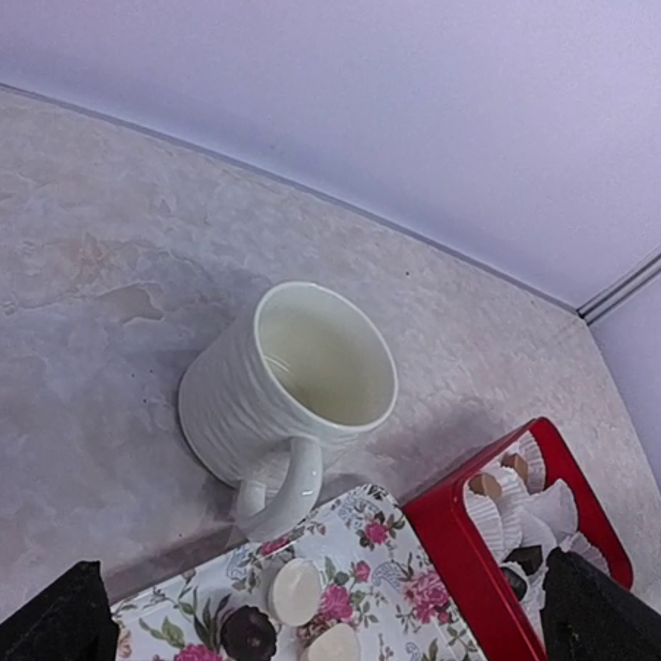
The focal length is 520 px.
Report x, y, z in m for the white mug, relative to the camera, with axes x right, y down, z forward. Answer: (-0.024, 0.036, 0.236)
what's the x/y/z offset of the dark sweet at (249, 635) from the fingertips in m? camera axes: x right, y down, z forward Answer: (-0.034, 0.089, 0.120)
